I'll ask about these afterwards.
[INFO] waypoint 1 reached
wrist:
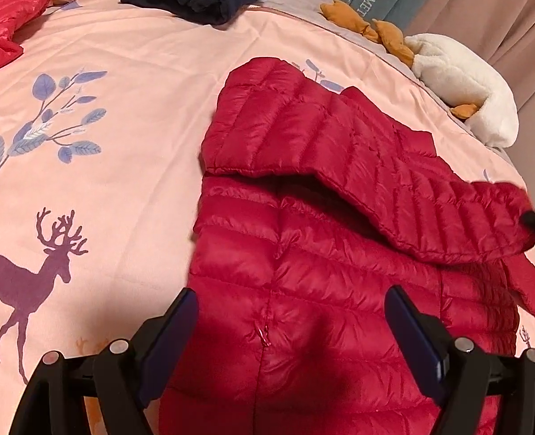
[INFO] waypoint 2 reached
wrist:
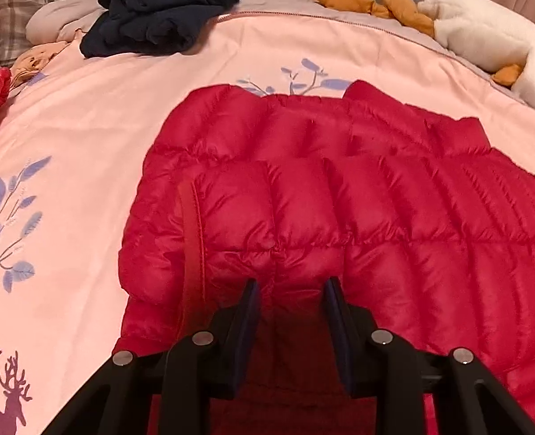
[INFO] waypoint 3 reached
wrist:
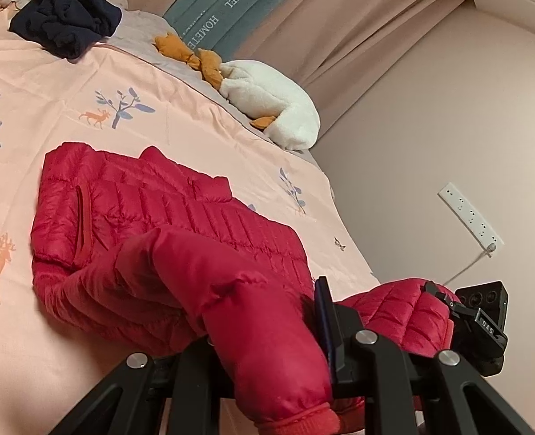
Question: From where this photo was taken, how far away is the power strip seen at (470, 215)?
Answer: 100.7 cm

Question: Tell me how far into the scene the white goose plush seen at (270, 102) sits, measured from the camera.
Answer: 93.6 cm

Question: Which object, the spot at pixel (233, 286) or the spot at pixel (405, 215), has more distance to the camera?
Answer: the spot at pixel (405, 215)

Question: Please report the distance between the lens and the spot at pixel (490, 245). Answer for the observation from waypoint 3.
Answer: 90.2 cm

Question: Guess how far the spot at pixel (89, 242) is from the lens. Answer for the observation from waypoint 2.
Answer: 17.0 cm

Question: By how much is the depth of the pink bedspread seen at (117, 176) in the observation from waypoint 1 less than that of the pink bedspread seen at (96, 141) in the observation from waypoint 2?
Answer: 5.1 cm

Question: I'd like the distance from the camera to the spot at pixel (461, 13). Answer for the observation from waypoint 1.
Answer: 76.5 cm

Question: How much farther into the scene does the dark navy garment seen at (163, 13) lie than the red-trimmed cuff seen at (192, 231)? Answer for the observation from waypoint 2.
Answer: 20.1 cm

